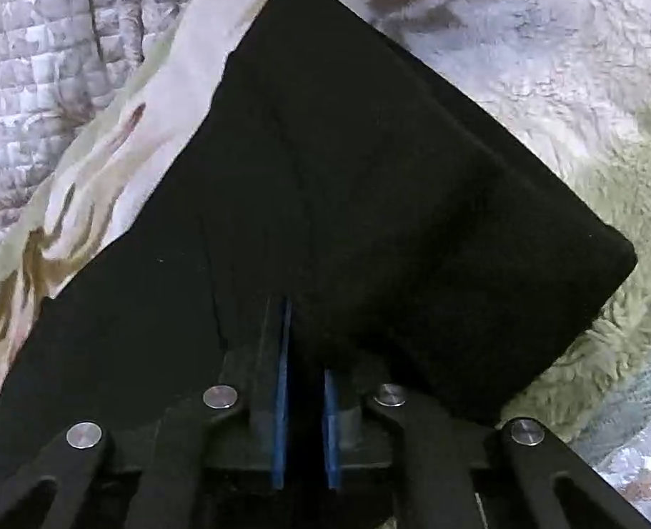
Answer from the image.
quick q: point column 359, row 89 under 6 centimetres from the cam? True or false?
False.

Depth-wise, point column 374, row 354 or point column 43, row 267: which comes first?
Point column 374, row 354.

Need depth of point column 458, row 27 from the camera. [centimetres] A rough figure will do. Don't use digits.
Fifteen centimetres.

Taking depth into account, what's the distance between point column 43, row 267 and point column 374, row 354? [centimetres] A rough figure will do. Don't use digits.
Forty-two centimetres.

Pick the farther one: point column 121, row 352 or point column 558, row 369.
Point column 121, row 352.

i need the depth for point column 335, row 59
[centimetres] A rough figure will do. Don't use digits.
Thirteen centimetres.

Give me the direct distance from point column 458, row 27 to point column 558, row 369. [centimetres] A rough figure will do. Don't use digits.
Thirteen centimetres.

